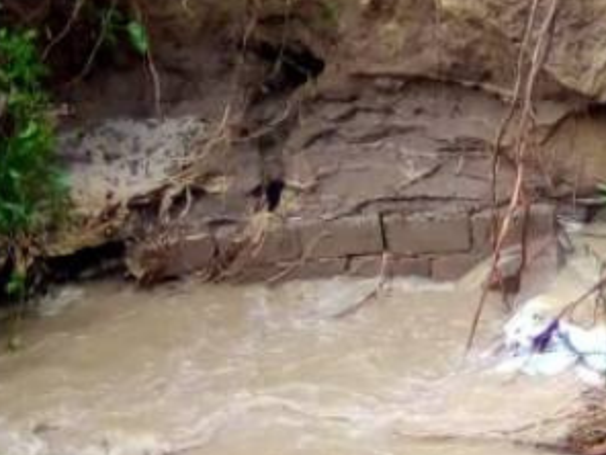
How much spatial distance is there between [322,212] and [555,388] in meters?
1.51

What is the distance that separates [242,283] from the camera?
21.4 ft

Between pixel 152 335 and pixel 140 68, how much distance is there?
1.21 metres

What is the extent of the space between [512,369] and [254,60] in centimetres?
190

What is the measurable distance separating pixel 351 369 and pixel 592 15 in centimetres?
185

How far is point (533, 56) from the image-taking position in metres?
6.06

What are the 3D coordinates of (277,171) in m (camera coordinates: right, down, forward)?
(-0.11, -0.26, 6.56)

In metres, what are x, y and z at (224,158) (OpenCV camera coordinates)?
(-0.35, -0.31, 6.52)

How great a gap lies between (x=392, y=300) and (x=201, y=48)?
1.43 meters

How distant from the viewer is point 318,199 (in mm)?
6516

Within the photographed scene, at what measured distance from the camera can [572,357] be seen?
221 inches

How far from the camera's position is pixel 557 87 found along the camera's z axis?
20.3 feet

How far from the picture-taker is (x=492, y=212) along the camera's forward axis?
6367mm

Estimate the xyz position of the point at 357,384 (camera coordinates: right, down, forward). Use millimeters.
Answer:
(222, 634, 5788)

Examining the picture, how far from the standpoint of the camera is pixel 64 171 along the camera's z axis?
640 centimetres

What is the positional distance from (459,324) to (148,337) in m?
1.33

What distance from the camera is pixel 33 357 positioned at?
6.16m

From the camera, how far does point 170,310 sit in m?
6.40
